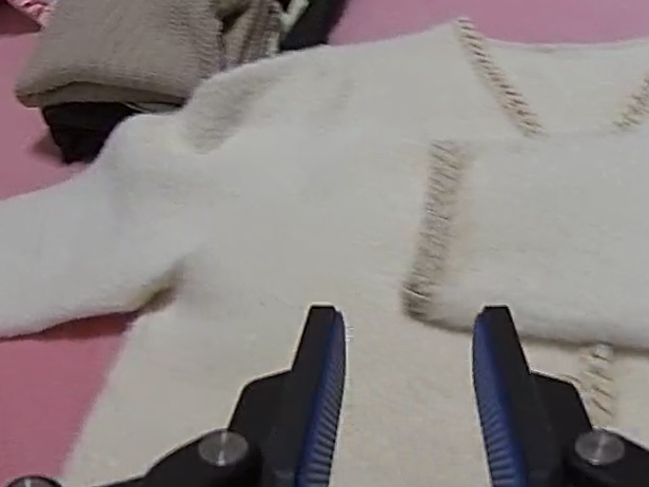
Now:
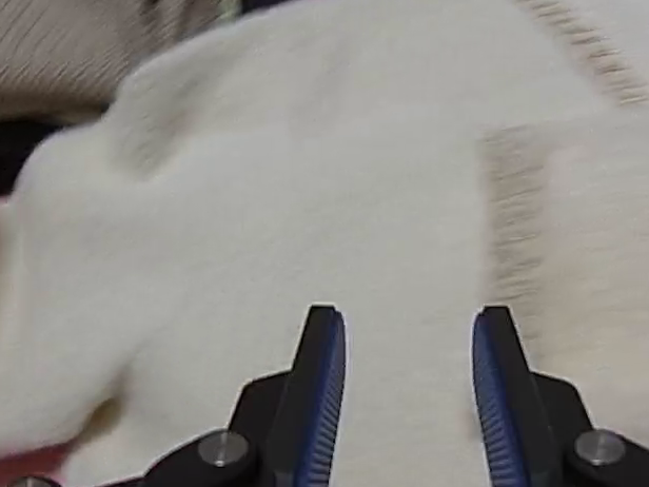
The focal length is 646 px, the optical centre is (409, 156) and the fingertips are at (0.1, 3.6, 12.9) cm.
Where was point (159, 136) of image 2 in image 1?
[219, 125]
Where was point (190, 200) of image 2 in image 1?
[234, 167]
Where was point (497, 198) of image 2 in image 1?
[432, 181]
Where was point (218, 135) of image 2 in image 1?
[258, 128]
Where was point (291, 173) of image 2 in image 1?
[306, 156]
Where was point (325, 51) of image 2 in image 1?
[336, 81]
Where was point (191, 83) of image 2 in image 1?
[243, 93]
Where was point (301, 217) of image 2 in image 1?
[309, 183]
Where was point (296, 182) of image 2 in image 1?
[308, 162]
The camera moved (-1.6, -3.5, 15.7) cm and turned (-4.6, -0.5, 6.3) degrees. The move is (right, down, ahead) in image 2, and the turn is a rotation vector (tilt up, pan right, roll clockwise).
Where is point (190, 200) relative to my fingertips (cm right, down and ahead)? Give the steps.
Same point in image 1: (234, 167)
Lens distortion: small
Without the rotation = (234, 167) rotated by (4.6, 0.5, -6.3) degrees = (239, 134)
Shift in y = 134 - 200 = -66 px
Pixels from centre = 134 - 156 = -22 px
Depth = (focal length × move down - pixels from centre × move ahead) / shift = (646 × (-3.5) - (-22) × 15.7) / (-66) = (-2261 - (-345.4)) / (-66) = -1915.6 / (-66) = 29.0 cm
Right of the camera ≈ -10.3 cm
Down from the camera ≈ 2.1 cm
Offset = (right, down, depth) - fingertips = (-10.3, 2.1, 29.0) - (0.1, 3.6, 12.9) = (-10.4, -1.5, 16.1) cm
Would the fingertips close on that exact spot? no
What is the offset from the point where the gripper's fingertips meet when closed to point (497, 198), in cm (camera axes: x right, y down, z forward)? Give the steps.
Same point in image 1: (432, 181)
Lens distortion: small
Without the rotation = (432, 181) rotated by (4.6, 0.5, -6.3) degrees = (437, 126)
Shift in y = 126 - 198 = -72 px
Pixels from centre = 126 - 156 = -30 px
Depth = (focal length × move down - pixels from centre × move ahead) / shift = (646 × (-3.5) - (-30) × 15.7) / (-72) = (-2261 - (-471)) / (-72) = -1790 / (-72) = 24.9 cm
Right of the camera = (x - centre x) × depth / focal length = (497 - 409) × 24.9 / 646 = 3.4 cm
Down from the camera = (y - centre y) × depth / focal length = (198 - 156) × 24.9 / 646 = 1.6 cm
Offset = (right, down, depth) - fingertips = (3.4, 1.6, 24.9) - (0.1, 3.6, 12.9) = (3.3, -2.0, 12.0) cm
Would the fingertips close on that exact spot? no
